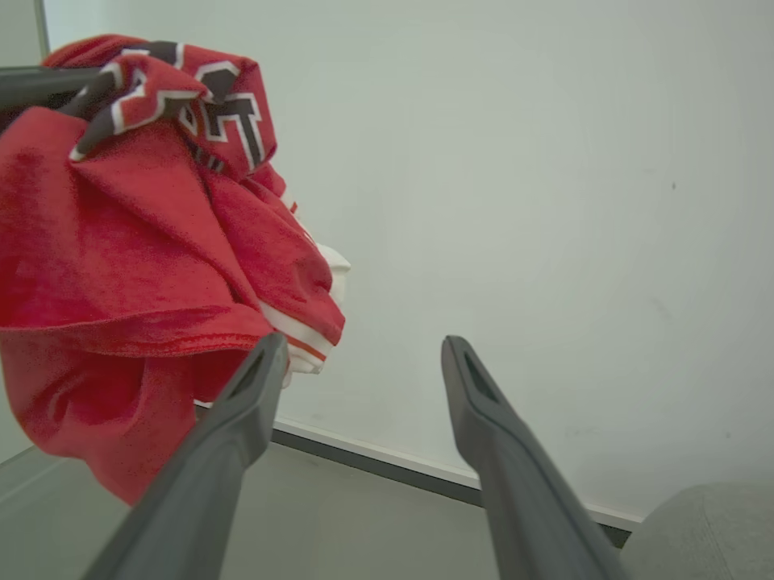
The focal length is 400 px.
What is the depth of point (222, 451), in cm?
7.7
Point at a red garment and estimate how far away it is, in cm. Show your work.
Position in the image: (139, 263)
Edge pixels: (3, 368), (272, 132)
Span in pixels = √((272 - 3)² + (368 - 132)²) = 358 px
Actual span ≈ 13.8 cm
Distance = focal length · actual span / span in pixels = 400 · 13.8 / 358 = 15.4 cm
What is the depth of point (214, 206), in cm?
16.7
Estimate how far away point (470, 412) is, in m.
0.084
